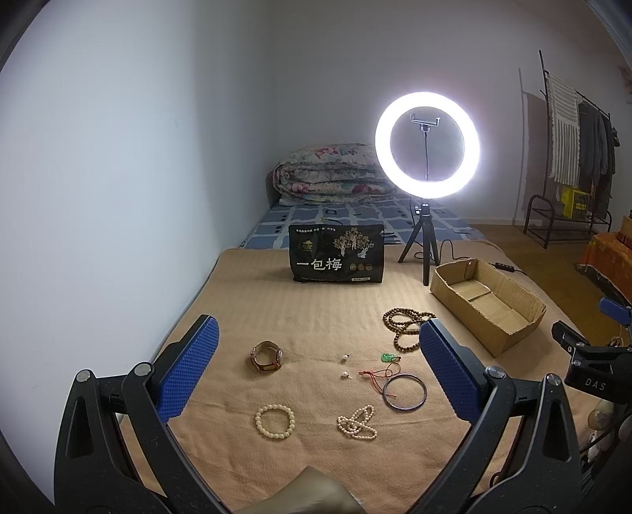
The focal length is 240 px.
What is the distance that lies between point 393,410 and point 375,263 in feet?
1.20

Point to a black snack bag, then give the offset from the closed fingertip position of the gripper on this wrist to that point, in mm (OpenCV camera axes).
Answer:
(337,254), offset (50, -24, 473)

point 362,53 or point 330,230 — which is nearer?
point 330,230

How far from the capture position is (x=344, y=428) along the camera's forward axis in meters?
0.28

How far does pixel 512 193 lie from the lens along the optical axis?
66.70 inches

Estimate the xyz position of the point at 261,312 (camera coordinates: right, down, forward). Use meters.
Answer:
(-0.124, 0.140, 0.521)

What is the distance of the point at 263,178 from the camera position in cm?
124.4

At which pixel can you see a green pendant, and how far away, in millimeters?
[385,358], 387 millimeters

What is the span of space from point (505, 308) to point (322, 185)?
1087mm

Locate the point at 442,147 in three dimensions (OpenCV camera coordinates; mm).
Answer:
(303, -247, 493)

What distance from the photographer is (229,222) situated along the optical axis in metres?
0.84

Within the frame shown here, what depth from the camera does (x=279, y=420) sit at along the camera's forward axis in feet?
0.96

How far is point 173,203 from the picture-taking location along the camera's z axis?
50.7cm

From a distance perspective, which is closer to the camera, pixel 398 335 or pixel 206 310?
pixel 398 335

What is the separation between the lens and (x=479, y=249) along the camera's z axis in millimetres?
735

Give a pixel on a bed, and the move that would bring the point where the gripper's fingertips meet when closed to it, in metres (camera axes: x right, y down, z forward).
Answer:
(245, 300), offset (-0.173, 0.088, 0.431)

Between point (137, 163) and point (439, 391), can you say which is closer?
point (439, 391)

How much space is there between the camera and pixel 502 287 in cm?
46.9

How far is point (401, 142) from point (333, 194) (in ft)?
2.72

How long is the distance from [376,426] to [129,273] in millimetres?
491
